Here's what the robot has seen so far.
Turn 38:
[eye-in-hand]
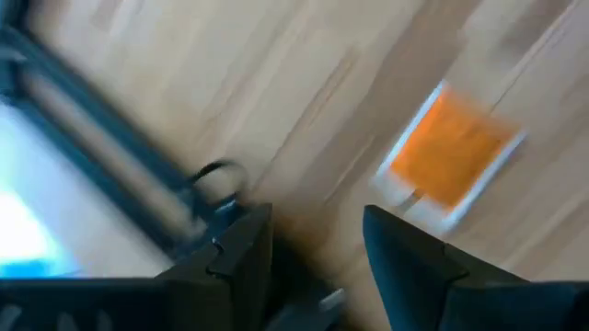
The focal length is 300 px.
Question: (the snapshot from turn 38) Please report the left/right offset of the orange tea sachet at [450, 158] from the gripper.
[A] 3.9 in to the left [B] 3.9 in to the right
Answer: B

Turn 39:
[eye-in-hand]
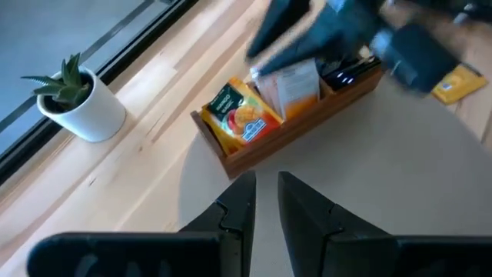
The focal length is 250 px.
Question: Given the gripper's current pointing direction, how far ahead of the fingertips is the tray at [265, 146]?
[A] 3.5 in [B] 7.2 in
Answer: B

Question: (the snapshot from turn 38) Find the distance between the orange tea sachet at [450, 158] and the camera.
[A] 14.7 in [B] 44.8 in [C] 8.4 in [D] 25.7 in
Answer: C

